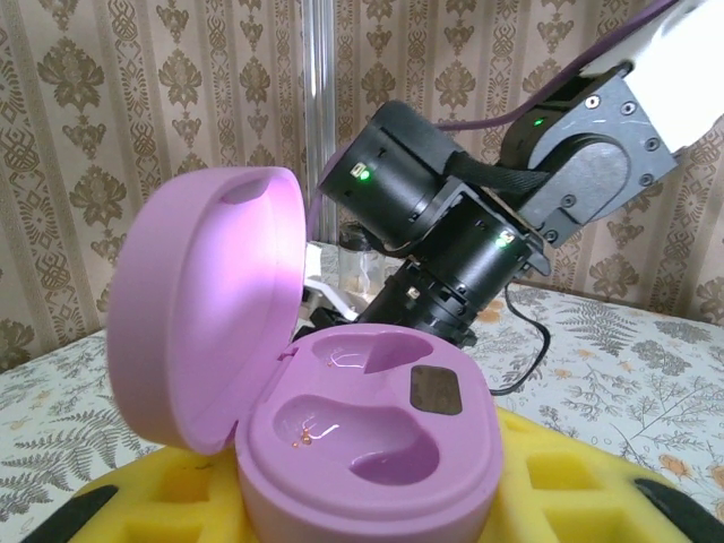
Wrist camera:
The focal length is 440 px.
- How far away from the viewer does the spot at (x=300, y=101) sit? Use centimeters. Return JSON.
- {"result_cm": 80.9}
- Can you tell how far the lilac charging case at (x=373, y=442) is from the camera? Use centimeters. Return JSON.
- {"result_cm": 6.8}
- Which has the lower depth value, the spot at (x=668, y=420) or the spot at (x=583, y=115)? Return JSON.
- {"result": "spot at (x=583, y=115)"}
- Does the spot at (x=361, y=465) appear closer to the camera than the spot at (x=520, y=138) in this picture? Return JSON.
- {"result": true}
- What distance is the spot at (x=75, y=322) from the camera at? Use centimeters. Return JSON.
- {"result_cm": 53.3}
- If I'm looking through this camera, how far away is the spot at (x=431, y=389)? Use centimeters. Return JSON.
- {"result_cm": 7.4}
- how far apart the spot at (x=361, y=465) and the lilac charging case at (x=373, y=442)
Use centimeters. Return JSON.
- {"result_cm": 0.4}
